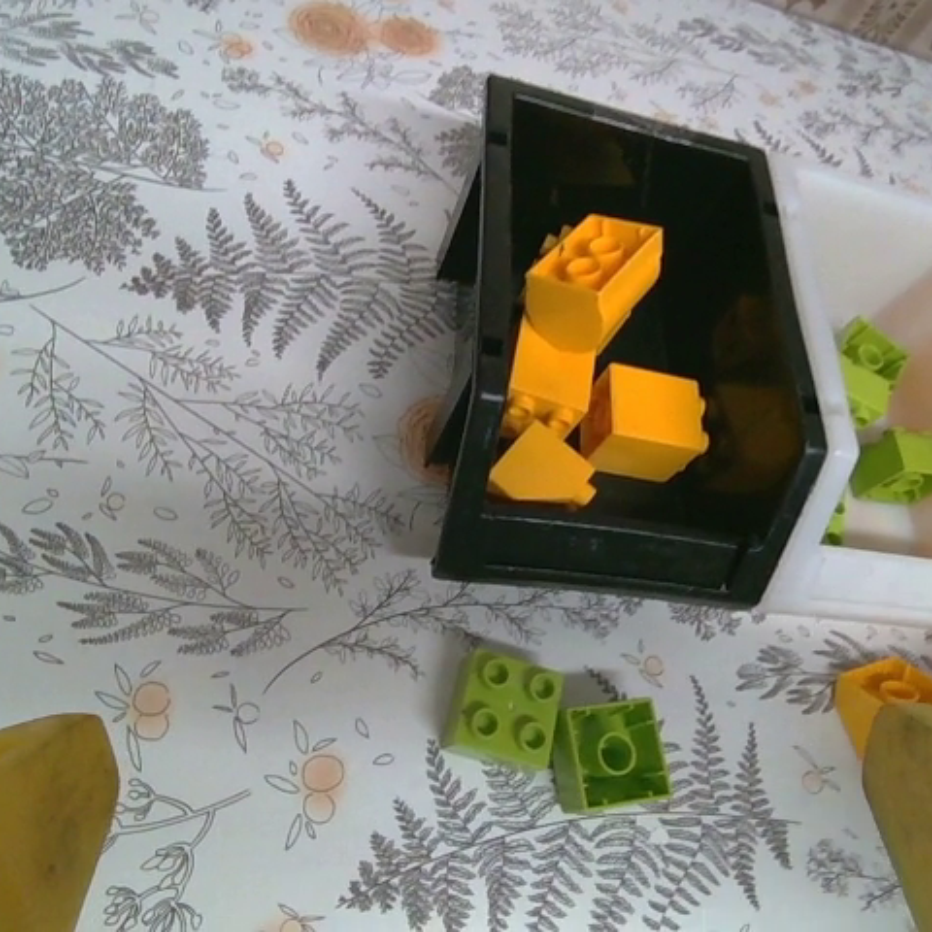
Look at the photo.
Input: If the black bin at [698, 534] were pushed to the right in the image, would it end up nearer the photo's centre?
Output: no
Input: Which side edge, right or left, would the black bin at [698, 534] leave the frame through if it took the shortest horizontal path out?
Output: right
